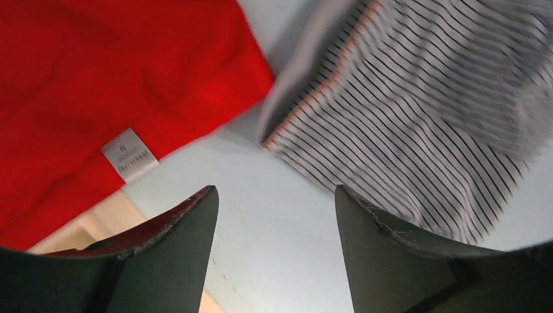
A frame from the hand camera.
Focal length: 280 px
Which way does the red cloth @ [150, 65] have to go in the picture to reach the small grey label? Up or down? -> Down
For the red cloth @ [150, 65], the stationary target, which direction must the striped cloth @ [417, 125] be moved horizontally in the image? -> Left
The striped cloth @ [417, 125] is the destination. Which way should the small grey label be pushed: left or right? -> Right
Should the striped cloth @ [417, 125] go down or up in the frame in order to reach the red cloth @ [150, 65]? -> Up
